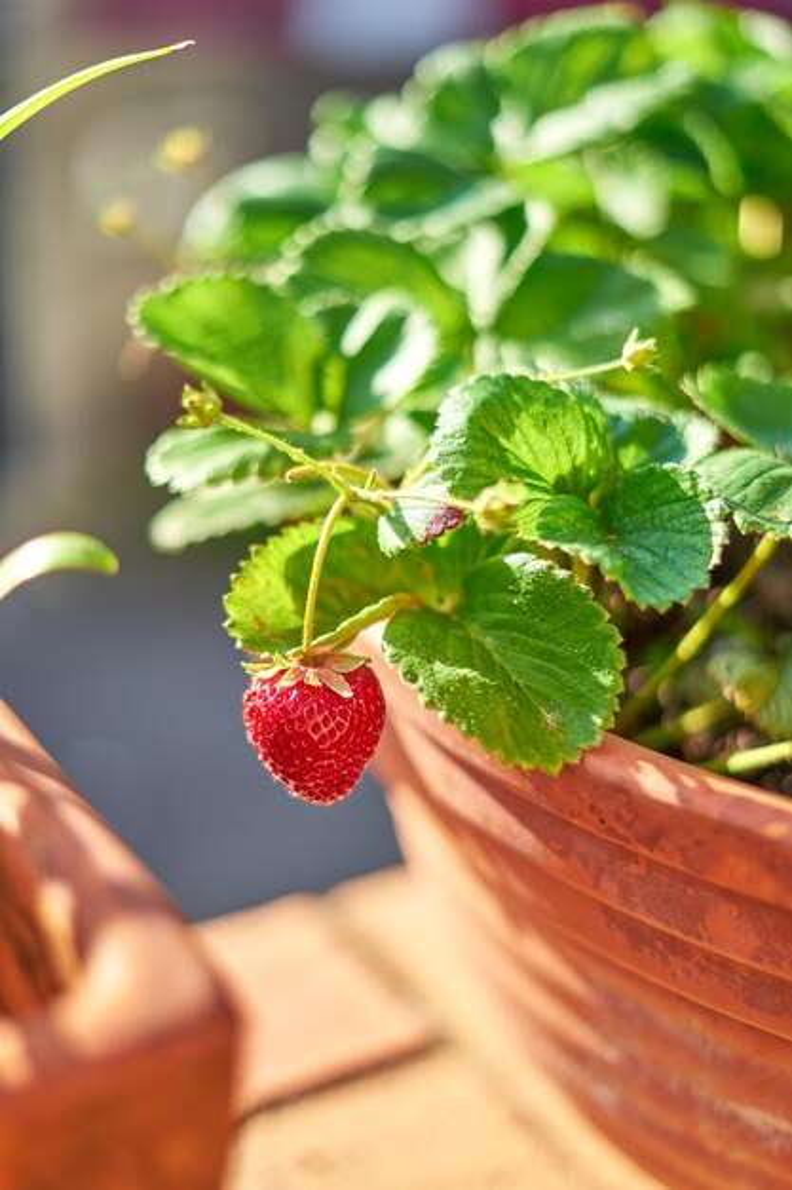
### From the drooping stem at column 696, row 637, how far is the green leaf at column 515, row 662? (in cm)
The distance separating the drooping stem at column 696, row 637 and the green leaf at column 515, row 662 is roughly 5.7 centimetres.

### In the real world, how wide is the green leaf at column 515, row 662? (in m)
For the green leaf at column 515, row 662, the width is 0.046 metres.

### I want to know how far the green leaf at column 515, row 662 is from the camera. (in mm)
The range from the camera to the green leaf at column 515, row 662 is 465 millimetres.

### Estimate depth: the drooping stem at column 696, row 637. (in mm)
Seen from the camera, the drooping stem at column 696, row 637 lies at a depth of 505 millimetres.

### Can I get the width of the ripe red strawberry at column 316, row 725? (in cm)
A gripper closing on the ripe red strawberry at column 316, row 725 needs an opening of about 2.8 centimetres.

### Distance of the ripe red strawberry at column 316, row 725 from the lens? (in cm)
In camera coordinates, the ripe red strawberry at column 316, row 725 has a depth of 45.5 centimetres.

